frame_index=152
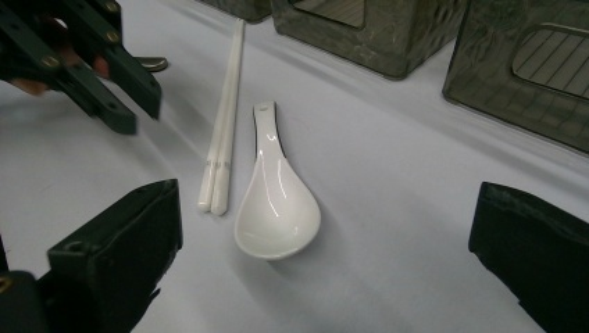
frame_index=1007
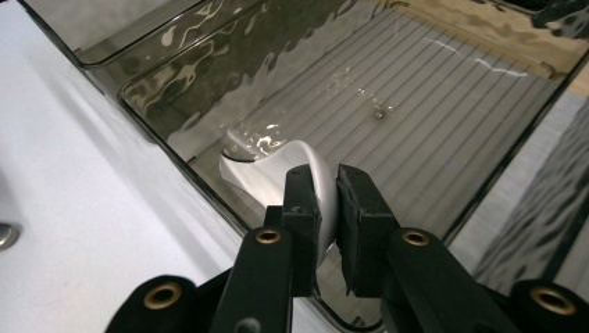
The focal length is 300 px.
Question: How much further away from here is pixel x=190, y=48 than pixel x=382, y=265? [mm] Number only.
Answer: 106

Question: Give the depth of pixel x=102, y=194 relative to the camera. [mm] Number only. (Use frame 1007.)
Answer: 206

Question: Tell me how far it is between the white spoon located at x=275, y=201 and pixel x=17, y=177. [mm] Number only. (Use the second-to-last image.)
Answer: 197

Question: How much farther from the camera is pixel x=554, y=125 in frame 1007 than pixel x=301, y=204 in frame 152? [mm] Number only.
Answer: 47

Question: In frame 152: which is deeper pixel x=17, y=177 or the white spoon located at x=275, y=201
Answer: pixel x=17, y=177

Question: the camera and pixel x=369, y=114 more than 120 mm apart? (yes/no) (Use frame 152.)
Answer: yes

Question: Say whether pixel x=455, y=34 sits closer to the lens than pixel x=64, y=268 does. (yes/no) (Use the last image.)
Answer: no

